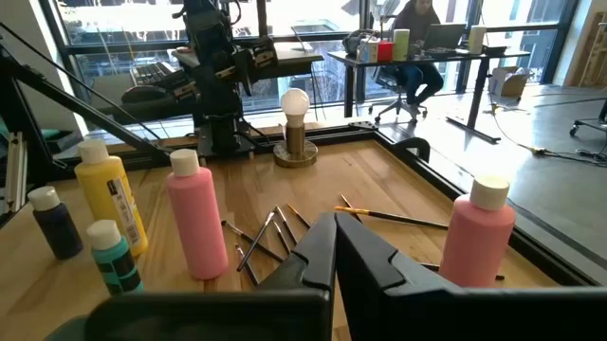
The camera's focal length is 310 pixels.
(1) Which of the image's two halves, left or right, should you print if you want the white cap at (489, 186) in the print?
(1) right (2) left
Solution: 1
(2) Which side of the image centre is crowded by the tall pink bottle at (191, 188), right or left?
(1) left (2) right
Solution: 1
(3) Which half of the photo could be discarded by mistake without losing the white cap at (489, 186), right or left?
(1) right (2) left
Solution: 2
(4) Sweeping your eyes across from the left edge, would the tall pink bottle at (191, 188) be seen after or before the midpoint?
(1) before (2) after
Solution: 1
